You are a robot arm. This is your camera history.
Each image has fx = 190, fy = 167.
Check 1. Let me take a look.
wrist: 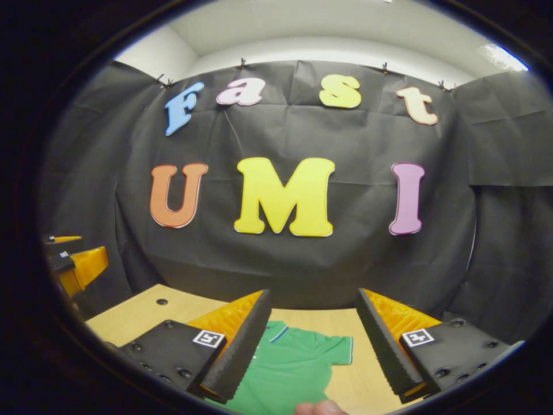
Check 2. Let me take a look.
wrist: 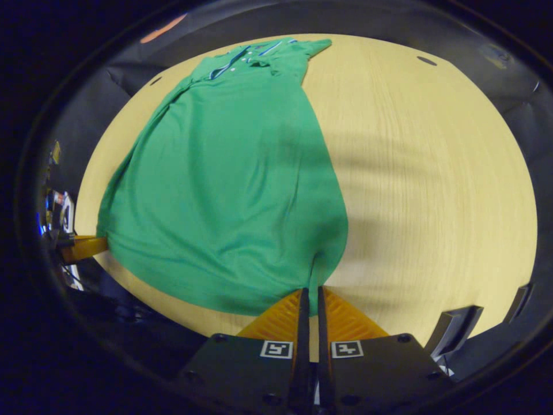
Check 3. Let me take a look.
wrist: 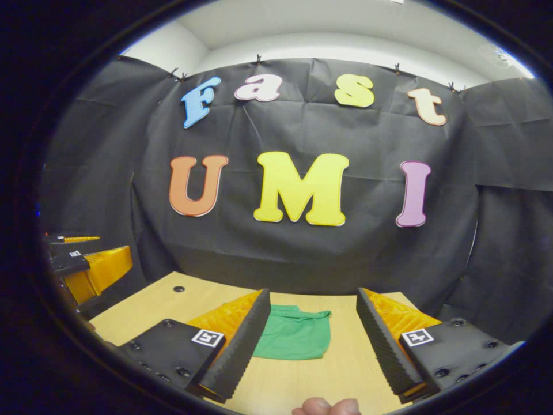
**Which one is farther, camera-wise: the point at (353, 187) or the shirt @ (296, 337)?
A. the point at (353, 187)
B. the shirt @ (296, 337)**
A. the point at (353, 187)

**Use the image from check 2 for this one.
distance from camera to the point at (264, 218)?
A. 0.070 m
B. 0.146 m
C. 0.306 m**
B. 0.146 m

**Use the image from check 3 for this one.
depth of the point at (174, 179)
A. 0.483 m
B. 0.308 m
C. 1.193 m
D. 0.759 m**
D. 0.759 m

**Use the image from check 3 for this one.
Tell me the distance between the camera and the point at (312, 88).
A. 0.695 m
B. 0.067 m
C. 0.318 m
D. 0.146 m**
A. 0.695 m

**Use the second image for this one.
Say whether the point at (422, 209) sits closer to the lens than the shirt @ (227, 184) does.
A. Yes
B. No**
A. Yes

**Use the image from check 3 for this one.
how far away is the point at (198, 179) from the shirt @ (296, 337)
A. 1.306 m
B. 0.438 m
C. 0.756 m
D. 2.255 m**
C. 0.756 m

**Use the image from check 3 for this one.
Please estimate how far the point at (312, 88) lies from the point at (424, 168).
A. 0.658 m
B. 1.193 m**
A. 0.658 m

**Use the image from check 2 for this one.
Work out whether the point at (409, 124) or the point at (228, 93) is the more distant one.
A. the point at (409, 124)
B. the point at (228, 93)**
B. the point at (228, 93)

